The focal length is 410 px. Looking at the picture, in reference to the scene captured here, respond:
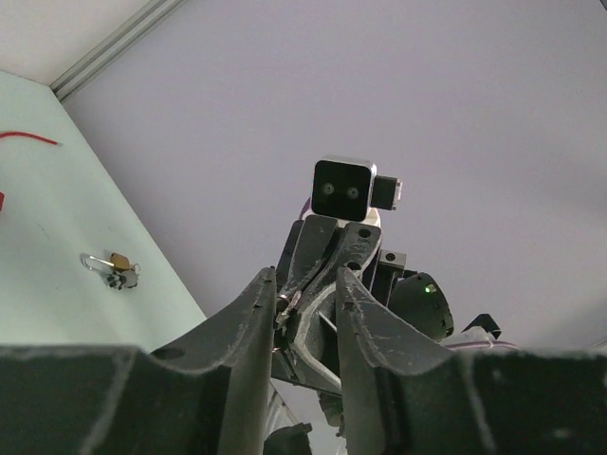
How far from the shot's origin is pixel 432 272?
78.9 cm

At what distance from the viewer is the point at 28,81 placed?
74.4 centimetres

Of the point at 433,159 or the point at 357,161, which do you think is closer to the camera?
the point at 357,161

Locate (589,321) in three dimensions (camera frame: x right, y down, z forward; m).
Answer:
(0.543, 0.179, 0.757)

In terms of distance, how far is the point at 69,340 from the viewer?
1.594 feet

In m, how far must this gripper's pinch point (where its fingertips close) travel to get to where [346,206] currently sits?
0.15

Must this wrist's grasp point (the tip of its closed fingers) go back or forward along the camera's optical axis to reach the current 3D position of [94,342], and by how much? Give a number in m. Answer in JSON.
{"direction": "forward", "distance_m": 0.369}

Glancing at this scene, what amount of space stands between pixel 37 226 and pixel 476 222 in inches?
28.45

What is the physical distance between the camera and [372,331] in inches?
3.46

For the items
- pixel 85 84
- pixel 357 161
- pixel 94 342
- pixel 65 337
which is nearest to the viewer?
pixel 357 161

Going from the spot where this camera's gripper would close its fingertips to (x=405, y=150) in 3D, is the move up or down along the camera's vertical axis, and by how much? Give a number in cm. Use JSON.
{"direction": "up", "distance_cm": 16.7}

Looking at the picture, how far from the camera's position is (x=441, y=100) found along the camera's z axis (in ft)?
2.50

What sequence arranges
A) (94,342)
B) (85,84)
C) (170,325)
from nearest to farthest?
(94,342)
(170,325)
(85,84)

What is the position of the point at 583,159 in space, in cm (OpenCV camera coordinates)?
(51.5, -12.5, 73.4)

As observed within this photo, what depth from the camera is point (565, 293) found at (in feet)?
2.49

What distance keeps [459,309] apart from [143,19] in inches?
32.92

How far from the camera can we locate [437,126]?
76.5cm

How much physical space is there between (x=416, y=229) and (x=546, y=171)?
26.0 cm

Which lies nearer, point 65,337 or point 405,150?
point 65,337

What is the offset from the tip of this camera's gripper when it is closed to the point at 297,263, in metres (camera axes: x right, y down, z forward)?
(-0.005, 0.001, 0.078)

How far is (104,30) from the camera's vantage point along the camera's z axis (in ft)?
2.56

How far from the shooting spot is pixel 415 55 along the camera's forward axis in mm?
760

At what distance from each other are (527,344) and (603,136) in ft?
1.35

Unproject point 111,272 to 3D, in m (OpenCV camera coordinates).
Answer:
(-0.292, 0.068, 0.624)

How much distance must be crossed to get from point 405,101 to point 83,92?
65.4cm

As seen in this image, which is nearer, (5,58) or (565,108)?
(5,58)

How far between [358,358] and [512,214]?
2.577 ft
